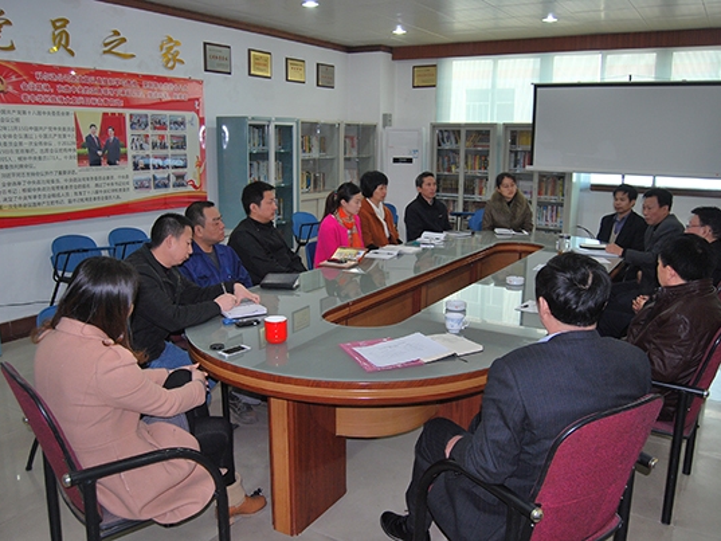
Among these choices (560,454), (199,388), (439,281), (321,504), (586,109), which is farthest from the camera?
(586,109)

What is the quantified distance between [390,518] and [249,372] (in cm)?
89

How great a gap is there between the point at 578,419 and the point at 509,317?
4.50 ft

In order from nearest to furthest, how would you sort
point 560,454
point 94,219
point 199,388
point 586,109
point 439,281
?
point 560,454
point 199,388
point 439,281
point 94,219
point 586,109

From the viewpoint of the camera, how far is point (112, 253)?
5191mm

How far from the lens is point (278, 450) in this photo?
2.33 metres

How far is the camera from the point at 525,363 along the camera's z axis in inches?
59.7

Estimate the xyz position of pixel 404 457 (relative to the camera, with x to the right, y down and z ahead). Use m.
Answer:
(0.23, 0.97, 3.05)

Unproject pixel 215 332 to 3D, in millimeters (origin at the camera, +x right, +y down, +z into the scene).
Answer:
(-630, 269, 2550)

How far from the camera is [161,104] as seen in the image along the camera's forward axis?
5.78 m

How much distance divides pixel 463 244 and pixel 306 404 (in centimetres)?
298

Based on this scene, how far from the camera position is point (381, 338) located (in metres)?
2.46

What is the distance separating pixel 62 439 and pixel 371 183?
388 cm

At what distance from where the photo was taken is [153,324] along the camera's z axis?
2735mm

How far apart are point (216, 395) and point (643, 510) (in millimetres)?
2549

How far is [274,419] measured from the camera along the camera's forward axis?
2.30 metres

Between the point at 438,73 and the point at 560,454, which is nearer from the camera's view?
the point at 560,454

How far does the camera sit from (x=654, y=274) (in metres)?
4.45

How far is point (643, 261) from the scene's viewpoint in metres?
4.48

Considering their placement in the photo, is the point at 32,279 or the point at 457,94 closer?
the point at 32,279

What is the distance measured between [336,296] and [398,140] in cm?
589

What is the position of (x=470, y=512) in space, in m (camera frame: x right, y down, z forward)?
(0.33, 0.72, 1.73)

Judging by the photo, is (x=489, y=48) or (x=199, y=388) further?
(x=489, y=48)
